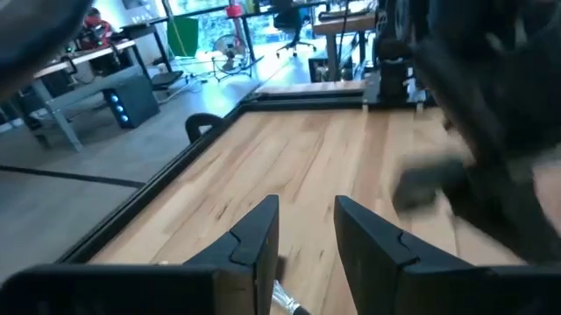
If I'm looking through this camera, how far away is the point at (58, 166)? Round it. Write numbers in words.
Two hundred eighty-seven centimetres
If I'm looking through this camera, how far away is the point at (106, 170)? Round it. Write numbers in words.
Two hundred fifty-eight centimetres
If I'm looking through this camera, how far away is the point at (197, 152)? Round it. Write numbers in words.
Fifty-nine centimetres
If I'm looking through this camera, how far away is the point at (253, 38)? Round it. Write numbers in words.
Four hundred four centimetres
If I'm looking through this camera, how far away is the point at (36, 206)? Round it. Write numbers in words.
Two hundred thirty-four centimetres
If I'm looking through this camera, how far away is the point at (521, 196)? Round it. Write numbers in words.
Fifteen centimetres
